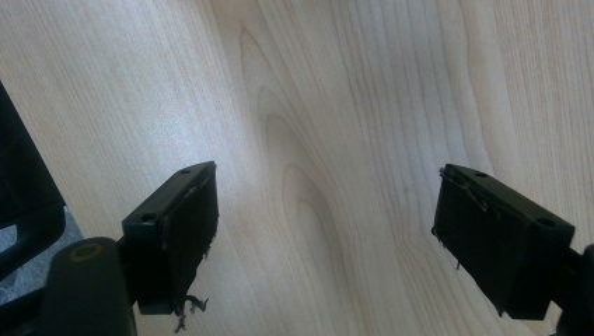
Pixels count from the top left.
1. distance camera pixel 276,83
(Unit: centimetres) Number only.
16.4
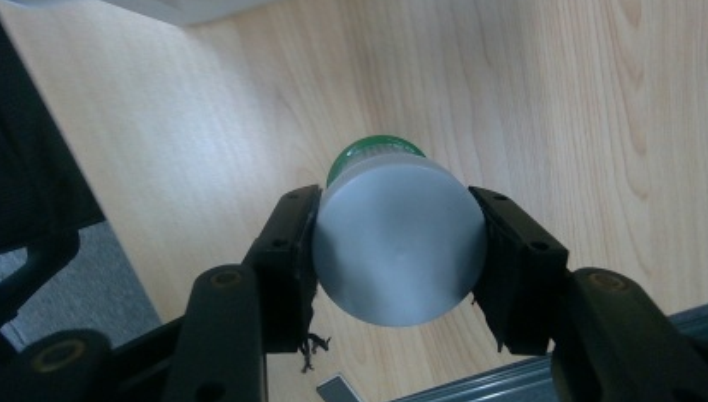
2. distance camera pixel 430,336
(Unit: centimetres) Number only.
28.1
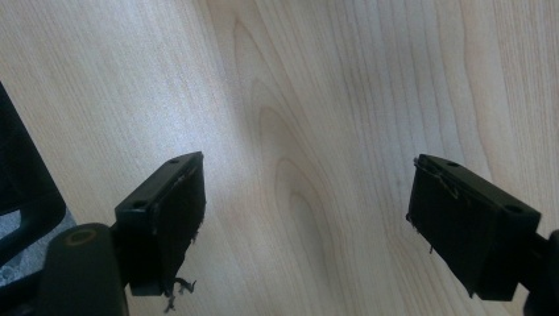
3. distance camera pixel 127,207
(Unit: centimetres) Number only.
6.6
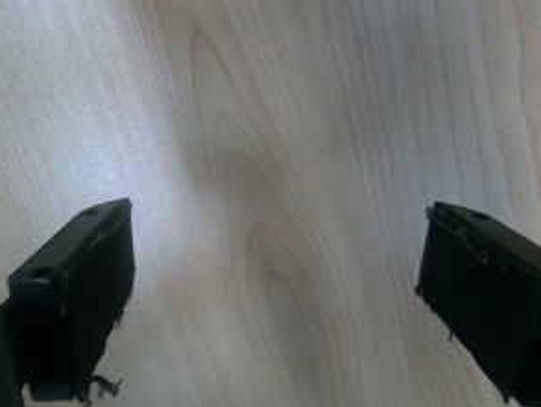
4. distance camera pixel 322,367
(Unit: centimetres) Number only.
17.5
